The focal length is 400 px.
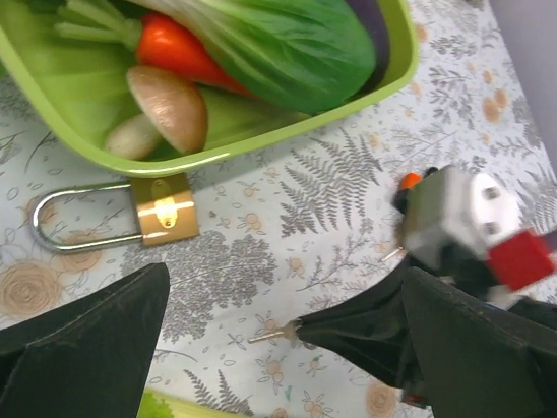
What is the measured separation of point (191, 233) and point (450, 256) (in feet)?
0.699

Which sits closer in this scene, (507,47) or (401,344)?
(401,344)

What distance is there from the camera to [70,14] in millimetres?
266

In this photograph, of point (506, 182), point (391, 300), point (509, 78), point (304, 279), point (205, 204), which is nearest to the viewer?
point (391, 300)

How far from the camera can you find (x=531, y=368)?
69mm

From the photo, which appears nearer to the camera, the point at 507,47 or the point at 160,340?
the point at 160,340

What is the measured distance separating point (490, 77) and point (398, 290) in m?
0.516

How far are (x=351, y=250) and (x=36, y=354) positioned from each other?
1.168 ft

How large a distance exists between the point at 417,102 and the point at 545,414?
0.490 m

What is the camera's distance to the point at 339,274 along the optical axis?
39.5cm

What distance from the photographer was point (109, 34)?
28.3 cm

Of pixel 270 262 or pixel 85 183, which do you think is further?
pixel 270 262

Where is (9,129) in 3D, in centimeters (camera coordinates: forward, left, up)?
(28.6, 19.0, 5.6)

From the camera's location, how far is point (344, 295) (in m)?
0.392

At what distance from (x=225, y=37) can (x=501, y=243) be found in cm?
23.1

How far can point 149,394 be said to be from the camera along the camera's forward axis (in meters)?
0.267

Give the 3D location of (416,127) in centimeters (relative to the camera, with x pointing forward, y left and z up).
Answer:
(49.5, -17.1, 10.1)

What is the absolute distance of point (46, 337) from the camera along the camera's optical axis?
80 millimetres

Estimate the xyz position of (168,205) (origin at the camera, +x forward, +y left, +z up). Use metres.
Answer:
(0.311, 0.085, 0.002)

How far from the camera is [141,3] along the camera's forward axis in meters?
0.274

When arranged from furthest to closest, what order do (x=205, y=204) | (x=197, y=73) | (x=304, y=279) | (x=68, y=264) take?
(x=304, y=279)
(x=205, y=204)
(x=197, y=73)
(x=68, y=264)

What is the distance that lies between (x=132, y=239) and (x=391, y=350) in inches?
7.89

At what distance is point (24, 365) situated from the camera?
6.9 cm
